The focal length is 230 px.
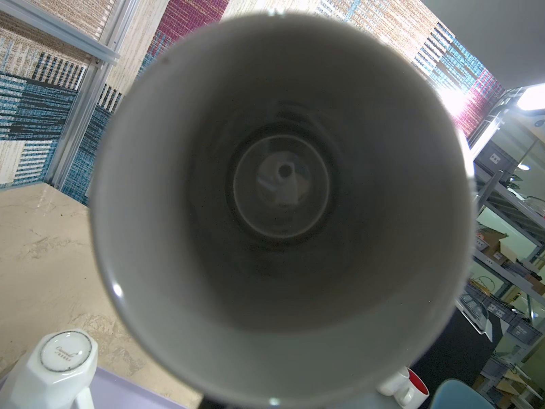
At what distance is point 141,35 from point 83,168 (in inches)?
15.69

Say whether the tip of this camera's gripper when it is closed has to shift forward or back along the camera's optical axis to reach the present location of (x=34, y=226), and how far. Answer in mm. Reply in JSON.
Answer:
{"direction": "forward", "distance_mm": 414}

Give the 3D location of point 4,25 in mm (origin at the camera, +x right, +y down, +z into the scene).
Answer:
(-478, -299, 402)

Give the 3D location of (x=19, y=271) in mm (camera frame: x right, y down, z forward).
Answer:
(-456, 113, 421)

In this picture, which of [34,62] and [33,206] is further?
[33,206]

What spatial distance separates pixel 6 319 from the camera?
1.168 feet

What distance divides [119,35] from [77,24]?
9.0 centimetres

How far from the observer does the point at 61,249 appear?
1.655 ft

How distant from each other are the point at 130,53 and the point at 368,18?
64.0cm

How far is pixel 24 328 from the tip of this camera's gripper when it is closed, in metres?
0.48

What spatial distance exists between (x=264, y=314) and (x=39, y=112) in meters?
0.77

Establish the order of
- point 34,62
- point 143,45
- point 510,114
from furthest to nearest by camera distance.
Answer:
1. point 510,114
2. point 143,45
3. point 34,62

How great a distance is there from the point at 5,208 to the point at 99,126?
0.28 metres

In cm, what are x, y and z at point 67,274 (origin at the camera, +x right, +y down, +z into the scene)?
(-41.2, 13.1, 46.8)

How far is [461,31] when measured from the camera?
2.001ft

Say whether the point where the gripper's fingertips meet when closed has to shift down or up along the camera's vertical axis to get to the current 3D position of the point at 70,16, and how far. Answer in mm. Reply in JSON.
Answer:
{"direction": "up", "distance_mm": 427}

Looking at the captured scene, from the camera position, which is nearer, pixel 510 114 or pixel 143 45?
pixel 143 45

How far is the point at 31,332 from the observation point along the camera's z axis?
361 mm

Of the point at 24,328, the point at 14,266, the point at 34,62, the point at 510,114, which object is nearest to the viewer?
the point at 24,328

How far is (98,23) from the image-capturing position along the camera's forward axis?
1.807 ft

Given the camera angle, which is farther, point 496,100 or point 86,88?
point 496,100

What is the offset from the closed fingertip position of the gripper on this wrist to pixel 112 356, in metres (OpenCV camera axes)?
(-0.271, 0.193, 0.302)

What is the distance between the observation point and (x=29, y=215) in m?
0.53

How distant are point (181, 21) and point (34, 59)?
1.081 ft

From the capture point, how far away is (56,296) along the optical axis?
16.65 inches

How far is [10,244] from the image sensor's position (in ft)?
1.47

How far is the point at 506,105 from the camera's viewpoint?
0.64 m
